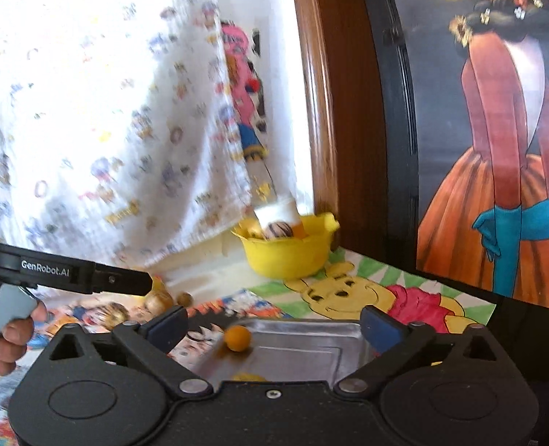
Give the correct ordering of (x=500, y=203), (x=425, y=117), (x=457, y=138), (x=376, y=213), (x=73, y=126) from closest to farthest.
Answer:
1. (x=73, y=126)
2. (x=500, y=203)
3. (x=457, y=138)
4. (x=425, y=117)
5. (x=376, y=213)

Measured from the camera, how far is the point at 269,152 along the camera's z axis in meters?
0.659

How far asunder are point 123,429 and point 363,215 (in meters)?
0.707

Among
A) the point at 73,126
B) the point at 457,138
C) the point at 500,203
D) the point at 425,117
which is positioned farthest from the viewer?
the point at 425,117

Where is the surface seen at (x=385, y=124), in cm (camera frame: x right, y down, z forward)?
(31.4, -28.6, 69.5)

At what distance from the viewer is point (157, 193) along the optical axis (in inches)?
19.69

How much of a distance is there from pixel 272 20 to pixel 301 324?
2.431 feet

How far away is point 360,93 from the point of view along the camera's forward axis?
626mm

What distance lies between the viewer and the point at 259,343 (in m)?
0.340

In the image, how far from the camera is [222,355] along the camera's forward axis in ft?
1.041

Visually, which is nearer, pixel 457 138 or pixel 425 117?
pixel 457 138

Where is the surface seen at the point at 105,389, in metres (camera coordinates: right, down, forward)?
(-0.037, 0.035, 0.042)

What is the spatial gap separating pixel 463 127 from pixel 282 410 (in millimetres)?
706

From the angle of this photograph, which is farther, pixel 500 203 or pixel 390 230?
pixel 390 230

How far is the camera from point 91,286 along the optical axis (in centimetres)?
14.3

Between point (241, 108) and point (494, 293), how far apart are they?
0.776 metres

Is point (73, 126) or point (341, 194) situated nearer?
point (73, 126)

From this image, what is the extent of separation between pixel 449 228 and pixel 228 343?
0.600 metres

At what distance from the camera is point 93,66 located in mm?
378

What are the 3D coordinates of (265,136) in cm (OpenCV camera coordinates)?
(-2.2, -21.4, 65.2)

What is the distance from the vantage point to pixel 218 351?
32.0 centimetres

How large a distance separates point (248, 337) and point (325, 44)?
0.633 meters

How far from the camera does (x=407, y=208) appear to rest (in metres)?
0.697
